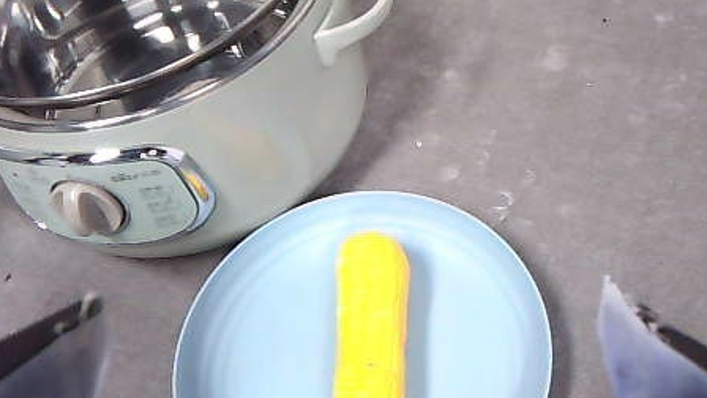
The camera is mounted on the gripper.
In reality, the larger of the plate at <258, 338> and the corn is the plate.
Taking the knob as reference, the corn appears on the right side in the photo.
For the lid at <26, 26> versus the plate at <258, 338> in the camera frame, the vertical direction is up.
Vertical direction of the corn from the knob in the frame: down
